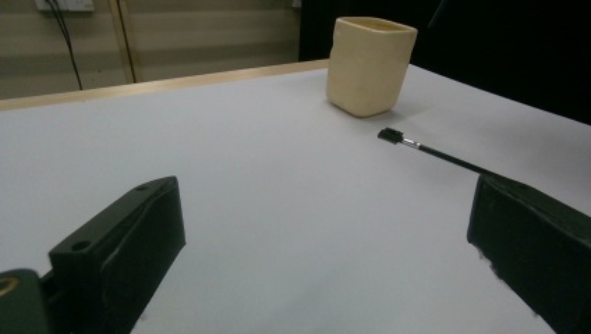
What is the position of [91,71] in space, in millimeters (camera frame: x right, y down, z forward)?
(-871, -409, 1277)

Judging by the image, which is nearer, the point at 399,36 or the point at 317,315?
the point at 317,315

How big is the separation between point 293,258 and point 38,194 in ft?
0.672

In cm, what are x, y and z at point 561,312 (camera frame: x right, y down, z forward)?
(5.5, 3.0, 6.3)

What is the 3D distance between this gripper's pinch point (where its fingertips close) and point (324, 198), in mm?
153

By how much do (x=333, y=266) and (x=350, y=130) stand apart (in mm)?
207

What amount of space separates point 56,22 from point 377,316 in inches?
58.20

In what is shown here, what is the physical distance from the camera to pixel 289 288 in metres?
0.190

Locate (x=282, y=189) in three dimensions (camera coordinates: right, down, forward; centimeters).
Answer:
(-1.2, 2.0, 26.7)

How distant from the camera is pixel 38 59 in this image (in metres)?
1.139

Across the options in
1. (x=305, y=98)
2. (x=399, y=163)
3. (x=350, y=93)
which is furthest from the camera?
(x=305, y=98)

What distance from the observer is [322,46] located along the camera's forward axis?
1.336 meters

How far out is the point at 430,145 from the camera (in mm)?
361

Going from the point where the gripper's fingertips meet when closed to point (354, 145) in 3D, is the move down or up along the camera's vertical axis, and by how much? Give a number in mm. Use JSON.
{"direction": "up", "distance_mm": 33}

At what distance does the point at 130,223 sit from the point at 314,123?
0.326 m

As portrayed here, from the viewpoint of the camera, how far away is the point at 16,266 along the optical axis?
0.183m

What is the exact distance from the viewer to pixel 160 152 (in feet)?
0.973

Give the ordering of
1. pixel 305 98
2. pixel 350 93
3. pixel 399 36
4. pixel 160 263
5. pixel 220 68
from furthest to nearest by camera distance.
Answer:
pixel 220 68, pixel 305 98, pixel 350 93, pixel 399 36, pixel 160 263

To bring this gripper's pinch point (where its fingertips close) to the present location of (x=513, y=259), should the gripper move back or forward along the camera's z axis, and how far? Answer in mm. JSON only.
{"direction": "back", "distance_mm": 40}

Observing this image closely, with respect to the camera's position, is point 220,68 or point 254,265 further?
point 220,68

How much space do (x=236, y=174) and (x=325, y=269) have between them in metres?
0.123

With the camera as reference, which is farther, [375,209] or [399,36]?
[399,36]

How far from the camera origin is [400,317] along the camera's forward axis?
181 millimetres

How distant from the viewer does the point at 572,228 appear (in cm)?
6.1

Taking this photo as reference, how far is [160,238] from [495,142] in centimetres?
42.6

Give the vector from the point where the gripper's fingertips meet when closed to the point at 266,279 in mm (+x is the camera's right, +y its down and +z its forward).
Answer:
(-28, 64, 80)

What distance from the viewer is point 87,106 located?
0.356 meters
